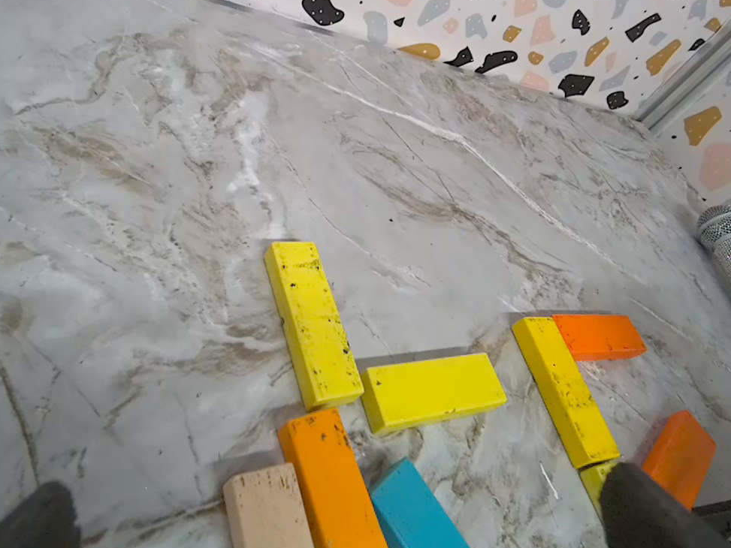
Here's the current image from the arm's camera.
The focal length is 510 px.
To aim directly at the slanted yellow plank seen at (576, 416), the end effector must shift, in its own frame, down.
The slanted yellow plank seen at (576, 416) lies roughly 27.8 centimeters from the fingertips.
